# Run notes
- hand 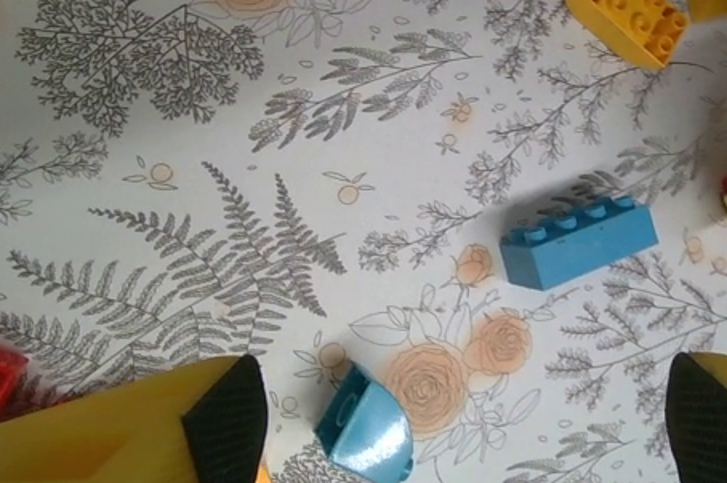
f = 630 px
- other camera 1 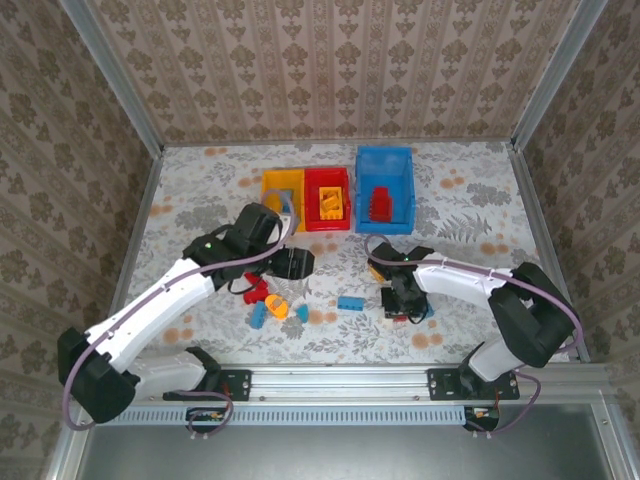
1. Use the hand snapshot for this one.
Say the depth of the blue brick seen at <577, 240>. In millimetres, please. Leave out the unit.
268
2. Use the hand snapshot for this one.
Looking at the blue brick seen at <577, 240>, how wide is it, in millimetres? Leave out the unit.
27
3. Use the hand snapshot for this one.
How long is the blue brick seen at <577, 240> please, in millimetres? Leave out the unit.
70
